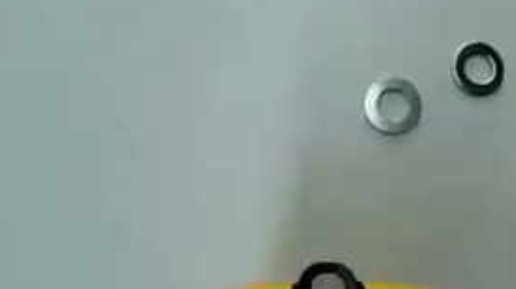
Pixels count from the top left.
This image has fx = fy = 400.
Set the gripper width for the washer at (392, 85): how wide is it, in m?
0.019 m

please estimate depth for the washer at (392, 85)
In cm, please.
13.6 cm

